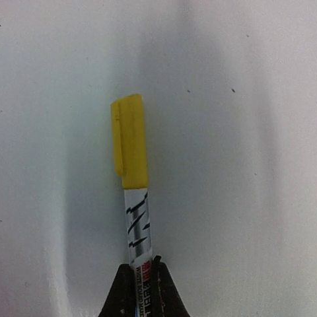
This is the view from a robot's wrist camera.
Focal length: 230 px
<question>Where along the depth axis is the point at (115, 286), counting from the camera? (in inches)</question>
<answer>approximately 2.8 in</answer>
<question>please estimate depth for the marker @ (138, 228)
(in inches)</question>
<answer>approximately 3.5 in</answer>
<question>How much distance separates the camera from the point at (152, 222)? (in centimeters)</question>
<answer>approximately 9.9 cm</answer>
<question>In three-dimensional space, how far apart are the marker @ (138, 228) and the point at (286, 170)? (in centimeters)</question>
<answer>approximately 7.4 cm</answer>
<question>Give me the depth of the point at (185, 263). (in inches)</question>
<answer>approximately 3.8 in</answer>
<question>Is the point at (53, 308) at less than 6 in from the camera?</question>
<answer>yes</answer>
